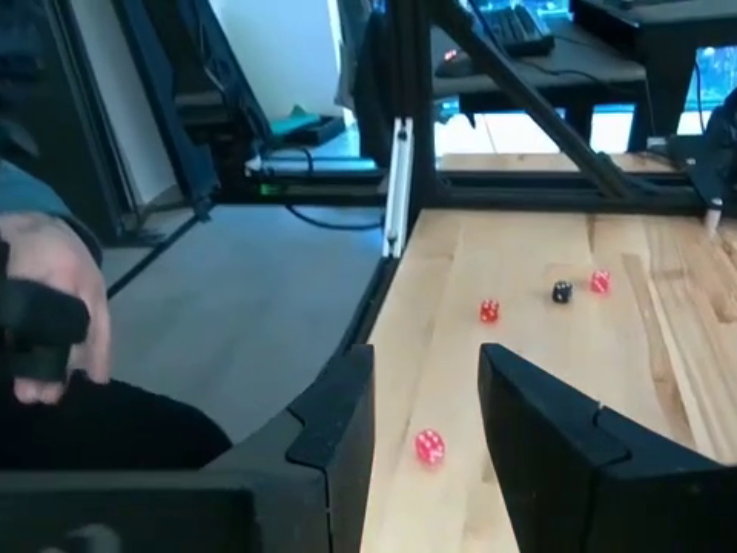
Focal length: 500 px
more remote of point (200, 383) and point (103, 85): point (103, 85)
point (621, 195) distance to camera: 0.53 m
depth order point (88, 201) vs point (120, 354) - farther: point (88, 201)
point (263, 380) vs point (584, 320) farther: point (263, 380)
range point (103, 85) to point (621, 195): 2.48 m
